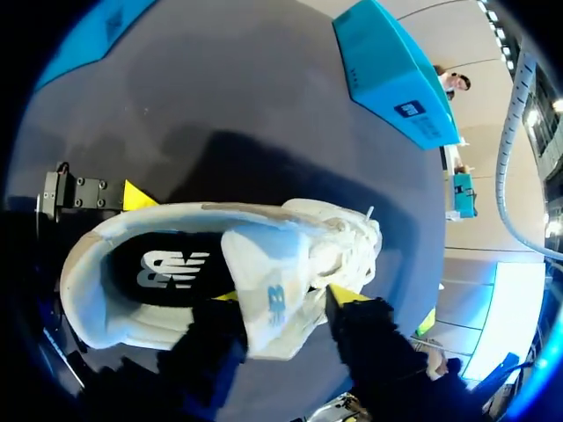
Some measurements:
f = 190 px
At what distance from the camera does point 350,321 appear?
About 2.9 inches

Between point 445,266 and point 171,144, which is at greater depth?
Point 445,266

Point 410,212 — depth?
About 14.9 inches

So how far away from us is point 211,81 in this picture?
About 6.0 inches

